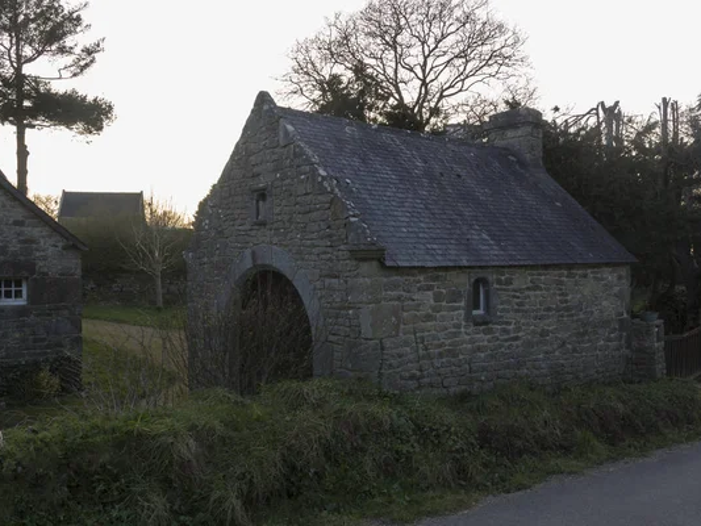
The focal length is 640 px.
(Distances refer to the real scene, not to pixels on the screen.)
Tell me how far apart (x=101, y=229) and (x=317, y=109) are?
1132 cm

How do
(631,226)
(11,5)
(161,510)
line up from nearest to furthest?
(161,510)
(631,226)
(11,5)

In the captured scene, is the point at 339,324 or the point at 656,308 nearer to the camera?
the point at 339,324

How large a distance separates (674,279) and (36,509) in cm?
1748

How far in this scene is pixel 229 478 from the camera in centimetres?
649

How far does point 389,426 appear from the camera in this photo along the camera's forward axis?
7.91m

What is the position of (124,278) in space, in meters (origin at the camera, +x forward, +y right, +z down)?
(28.30, -10.12, 0.68)

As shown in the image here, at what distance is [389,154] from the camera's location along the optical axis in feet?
38.3

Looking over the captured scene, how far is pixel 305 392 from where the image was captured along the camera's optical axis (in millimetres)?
8059

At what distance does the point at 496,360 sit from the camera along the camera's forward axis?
420 inches

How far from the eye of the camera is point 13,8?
805 inches

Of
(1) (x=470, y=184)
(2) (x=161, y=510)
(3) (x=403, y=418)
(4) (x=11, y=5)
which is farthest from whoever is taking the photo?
(4) (x=11, y=5)

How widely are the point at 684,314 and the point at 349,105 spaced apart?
42.1 ft

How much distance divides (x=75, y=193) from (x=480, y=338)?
44761 millimetres

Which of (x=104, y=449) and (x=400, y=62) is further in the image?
(x=400, y=62)

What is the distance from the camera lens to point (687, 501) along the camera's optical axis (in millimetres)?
7680

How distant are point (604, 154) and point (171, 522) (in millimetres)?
14901

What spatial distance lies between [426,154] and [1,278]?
877 centimetres

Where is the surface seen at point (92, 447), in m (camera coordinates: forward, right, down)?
(6.04, -2.47, 1.77)

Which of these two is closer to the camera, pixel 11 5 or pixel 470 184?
pixel 470 184

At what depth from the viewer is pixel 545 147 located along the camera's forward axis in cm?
1683

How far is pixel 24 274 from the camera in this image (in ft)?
41.7

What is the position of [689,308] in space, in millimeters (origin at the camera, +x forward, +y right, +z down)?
(17426, 9147, 1223)
